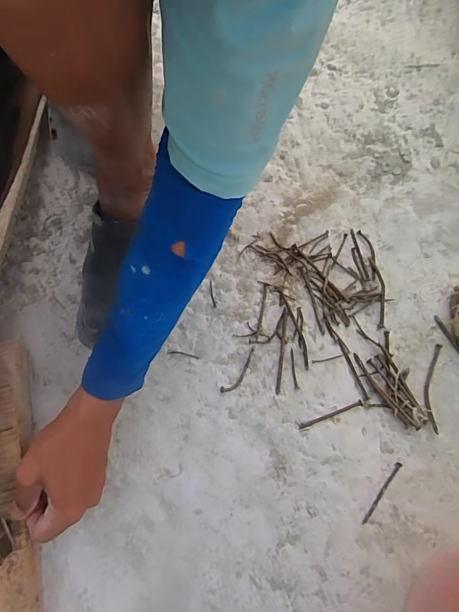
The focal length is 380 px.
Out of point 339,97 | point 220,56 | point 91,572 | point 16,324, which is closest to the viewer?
point 220,56

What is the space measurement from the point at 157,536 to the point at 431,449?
0.306 metres

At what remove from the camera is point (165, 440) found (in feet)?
1.381

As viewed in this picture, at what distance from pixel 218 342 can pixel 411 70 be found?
53.2 centimetres

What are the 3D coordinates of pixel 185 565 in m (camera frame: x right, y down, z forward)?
(-0.045, 0.258, 0.382)

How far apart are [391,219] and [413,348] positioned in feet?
0.574

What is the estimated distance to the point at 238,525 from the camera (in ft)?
1.304

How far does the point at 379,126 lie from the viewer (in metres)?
0.576

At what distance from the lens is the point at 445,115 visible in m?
0.593

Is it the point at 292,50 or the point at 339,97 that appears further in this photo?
the point at 339,97

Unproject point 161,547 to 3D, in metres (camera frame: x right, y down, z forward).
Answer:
(-0.070, 0.244, 0.386)

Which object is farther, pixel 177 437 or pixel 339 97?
pixel 339 97

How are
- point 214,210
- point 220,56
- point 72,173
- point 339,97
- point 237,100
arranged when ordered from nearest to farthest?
point 220,56 → point 237,100 → point 214,210 → point 72,173 → point 339,97

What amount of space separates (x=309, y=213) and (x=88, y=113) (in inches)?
13.52

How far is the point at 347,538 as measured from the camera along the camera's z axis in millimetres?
398

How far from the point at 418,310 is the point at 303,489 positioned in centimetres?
25.6

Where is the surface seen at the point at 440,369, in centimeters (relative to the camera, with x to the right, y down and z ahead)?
(24.2, 7.3, 46.3)

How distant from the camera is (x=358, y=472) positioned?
41.8 centimetres

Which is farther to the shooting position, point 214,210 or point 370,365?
point 370,365

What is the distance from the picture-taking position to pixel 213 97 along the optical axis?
0.791 feet

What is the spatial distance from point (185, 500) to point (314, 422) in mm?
162

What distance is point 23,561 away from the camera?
34.7cm

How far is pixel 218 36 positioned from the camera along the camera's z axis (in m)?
0.212
